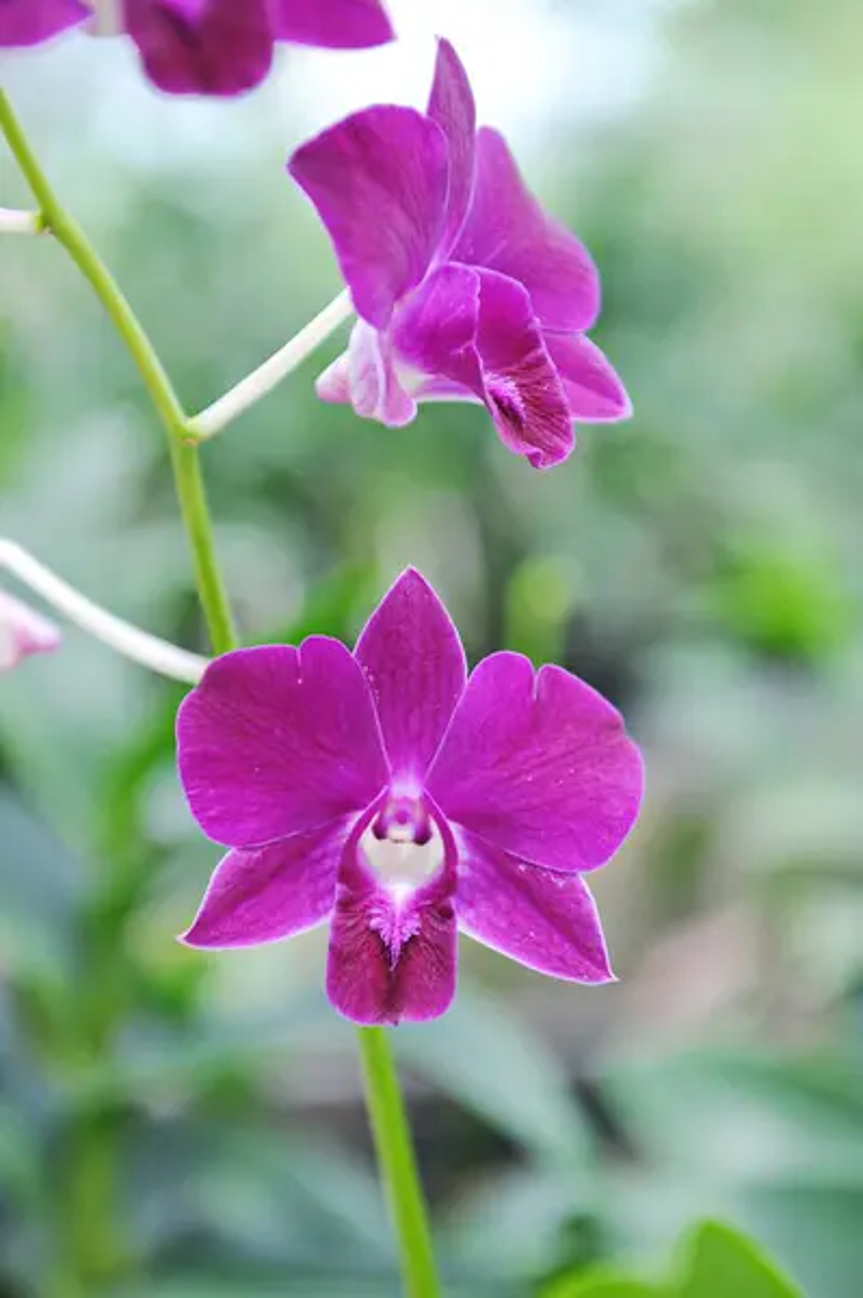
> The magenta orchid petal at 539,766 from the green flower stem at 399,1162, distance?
0.069 meters.
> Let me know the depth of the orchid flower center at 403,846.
0.319 meters.
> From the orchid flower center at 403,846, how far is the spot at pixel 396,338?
0.066 meters.
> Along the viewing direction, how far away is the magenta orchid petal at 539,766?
0.307 meters.
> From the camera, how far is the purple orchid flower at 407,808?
0.317 meters.
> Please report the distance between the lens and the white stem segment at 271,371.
0.312 meters.
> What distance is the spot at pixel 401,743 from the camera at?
0.315 meters.
